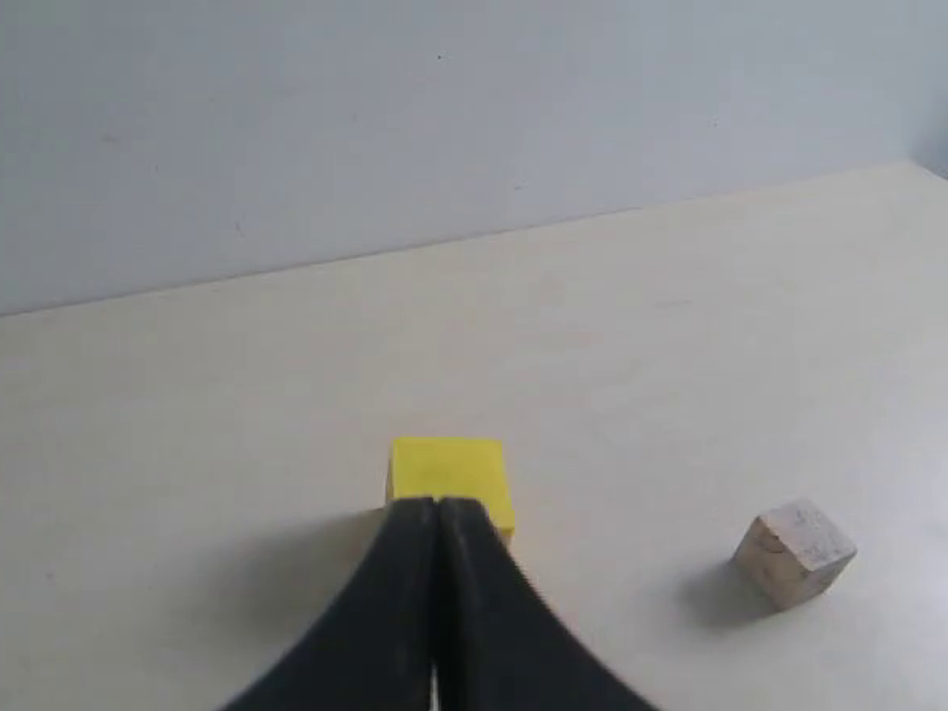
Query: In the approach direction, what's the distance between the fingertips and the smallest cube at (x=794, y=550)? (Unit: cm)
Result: roughly 25.9 cm
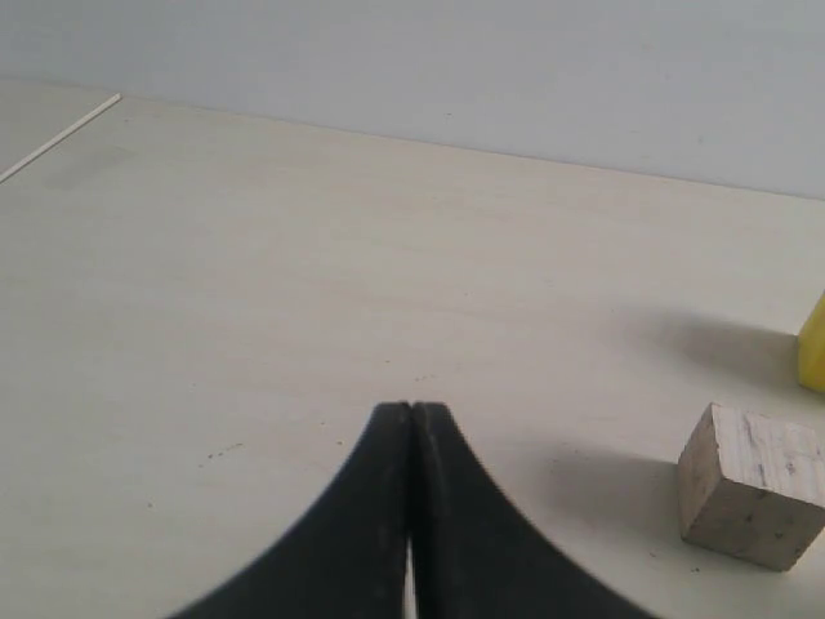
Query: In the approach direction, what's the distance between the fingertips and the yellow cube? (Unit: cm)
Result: roughly 28.6 cm
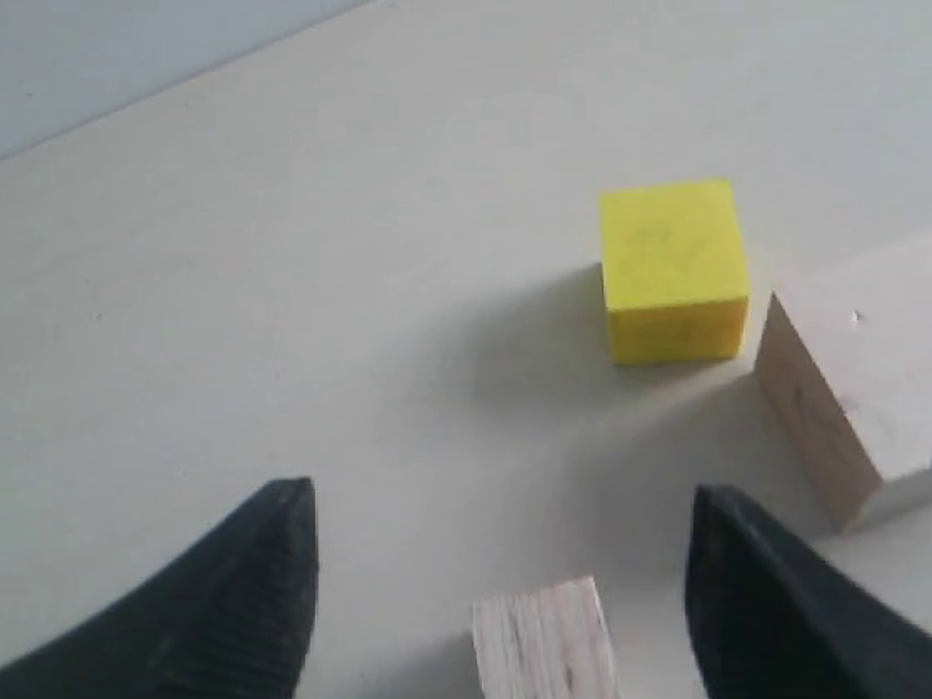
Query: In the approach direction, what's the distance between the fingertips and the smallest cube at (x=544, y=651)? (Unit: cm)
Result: roughly 14.2 cm
